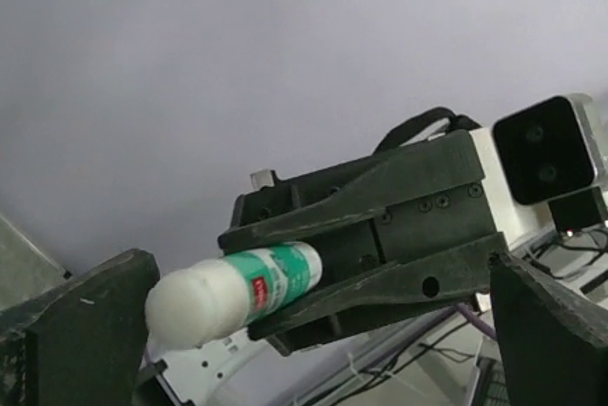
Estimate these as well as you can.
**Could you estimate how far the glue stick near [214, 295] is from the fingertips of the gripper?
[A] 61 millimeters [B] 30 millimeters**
B

